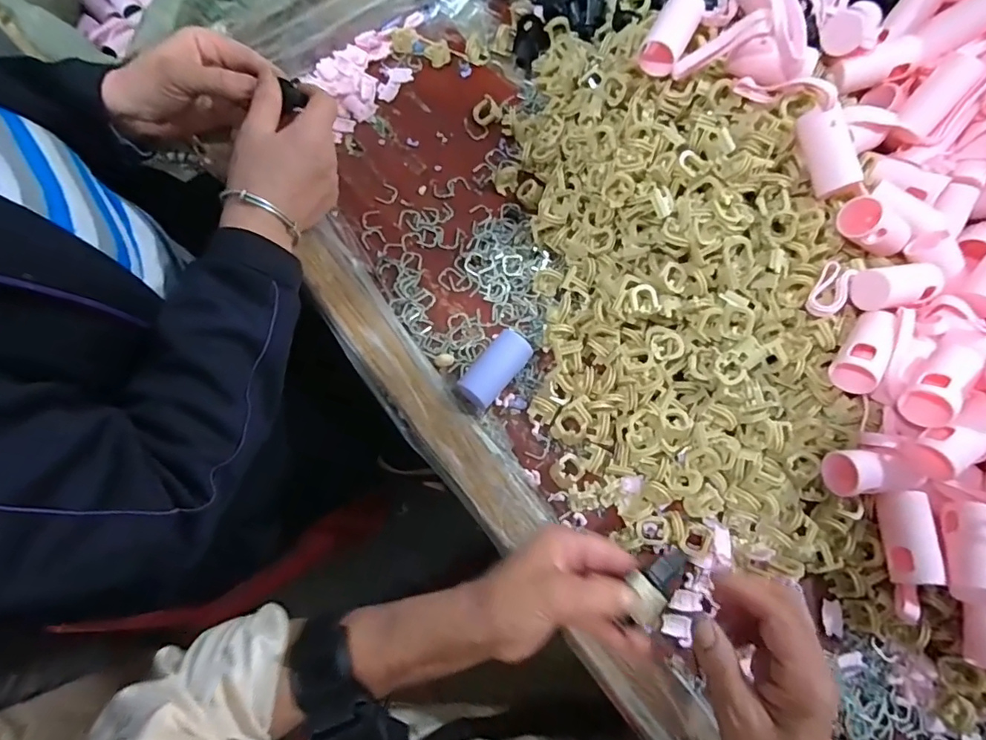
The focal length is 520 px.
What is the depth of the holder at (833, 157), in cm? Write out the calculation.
Edge pixels: (814, 108), (841, 191)
Physical size ≈ 6.6 cm
Apparent size = √((841 - 814)² + (191 - 108)²) = 87 px
Distance from the camera = focal length · physical size / apparent size = 520 · 6.6 / 87 = 39.4 cm
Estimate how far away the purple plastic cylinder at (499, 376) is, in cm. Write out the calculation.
Edge pixels: (522, 336), (467, 401)
Physical size ≈ 6.9 cm
Apparent size = √((522 - 467)² + (401 - 336)²) = 85 px
Distance from the camera = focal length · physical size / apparent size = 520 · 6.9 / 85 = 42.2 cm
